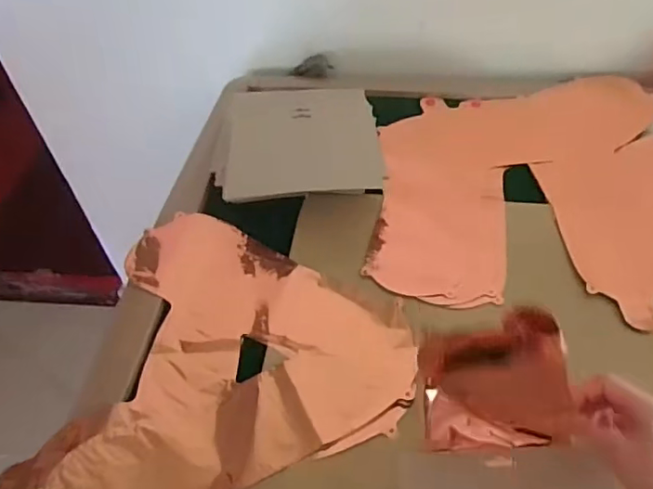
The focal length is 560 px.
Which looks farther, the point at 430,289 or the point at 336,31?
the point at 336,31

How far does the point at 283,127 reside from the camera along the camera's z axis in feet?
2.51

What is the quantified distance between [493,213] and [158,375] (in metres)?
0.46

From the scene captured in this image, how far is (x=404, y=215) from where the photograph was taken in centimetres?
73.8

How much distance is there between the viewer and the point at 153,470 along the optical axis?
0.54 meters

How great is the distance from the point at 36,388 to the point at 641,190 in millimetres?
1270

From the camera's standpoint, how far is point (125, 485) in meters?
0.53

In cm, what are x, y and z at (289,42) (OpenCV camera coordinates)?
(-6.2, -34.0, 98.0)

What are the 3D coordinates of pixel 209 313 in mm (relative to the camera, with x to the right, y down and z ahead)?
(-138, 82, 661)

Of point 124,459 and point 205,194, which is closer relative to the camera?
point 124,459

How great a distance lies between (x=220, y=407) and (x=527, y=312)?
0.33 meters

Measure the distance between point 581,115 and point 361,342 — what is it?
20.17 inches

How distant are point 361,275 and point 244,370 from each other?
0.18m

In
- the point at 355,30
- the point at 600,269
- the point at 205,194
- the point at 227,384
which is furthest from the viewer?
the point at 355,30

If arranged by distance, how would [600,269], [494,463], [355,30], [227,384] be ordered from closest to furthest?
[494,463] < [227,384] < [600,269] < [355,30]

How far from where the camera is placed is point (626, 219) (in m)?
0.73

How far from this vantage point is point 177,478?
0.53m

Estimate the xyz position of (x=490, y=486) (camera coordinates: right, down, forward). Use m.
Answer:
(0.152, 0.225, 0.499)

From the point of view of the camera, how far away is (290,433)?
21.47 inches

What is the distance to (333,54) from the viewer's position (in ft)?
3.10

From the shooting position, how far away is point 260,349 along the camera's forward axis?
61.4 centimetres

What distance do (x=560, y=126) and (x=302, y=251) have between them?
0.44 metres

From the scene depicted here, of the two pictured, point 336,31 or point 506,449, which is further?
point 336,31
